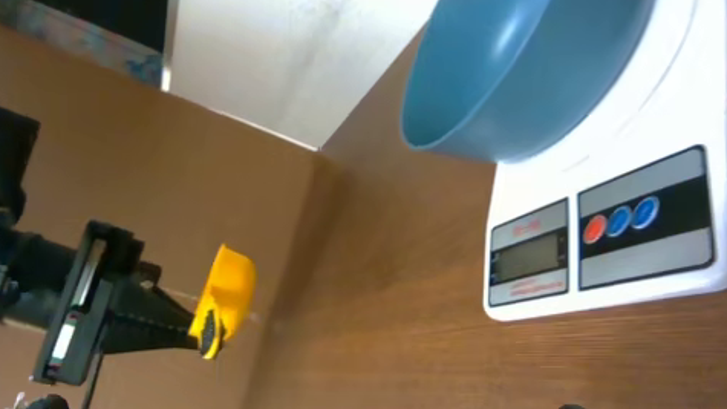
Before I do anything, I need to know how wide the scoop @ (225,299) is. (Unit: millimetres) Format: JSON Answer: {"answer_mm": 32}
Whats the length of the scoop @ (225,299)
(Unit: millimetres) Format: JSON Answer: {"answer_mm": 69}
Which one's nearer, the scoop @ (225,299) or the bowl @ (534,45)? Format: JSON Answer: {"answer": "bowl"}
